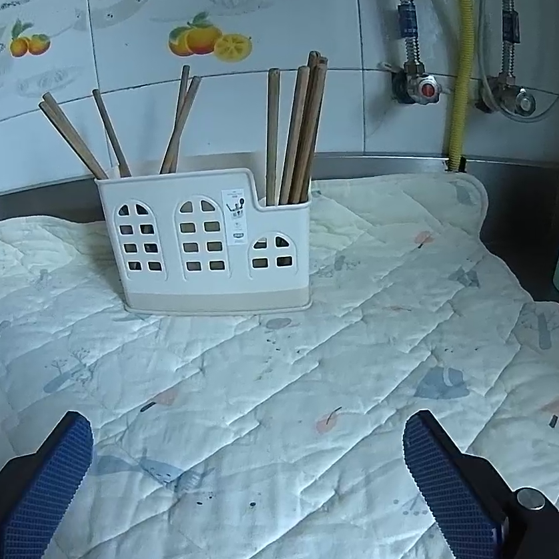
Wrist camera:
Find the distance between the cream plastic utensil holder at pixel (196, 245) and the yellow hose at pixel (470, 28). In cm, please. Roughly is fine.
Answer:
41 cm.
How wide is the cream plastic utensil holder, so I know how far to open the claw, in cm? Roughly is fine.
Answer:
19 cm.
